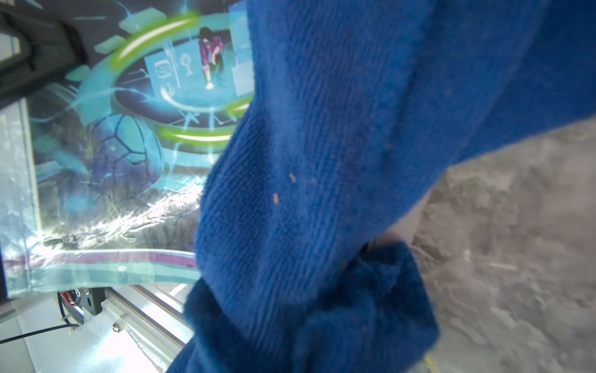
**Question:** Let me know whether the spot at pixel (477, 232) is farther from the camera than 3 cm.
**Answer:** Yes.

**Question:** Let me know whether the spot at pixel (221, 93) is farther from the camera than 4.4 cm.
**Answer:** Yes.

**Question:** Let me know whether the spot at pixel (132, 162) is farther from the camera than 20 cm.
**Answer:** No.

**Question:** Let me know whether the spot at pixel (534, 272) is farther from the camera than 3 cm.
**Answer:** Yes.

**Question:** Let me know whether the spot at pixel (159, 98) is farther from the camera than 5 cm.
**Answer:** Yes.

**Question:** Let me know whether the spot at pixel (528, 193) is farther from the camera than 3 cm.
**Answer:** Yes.

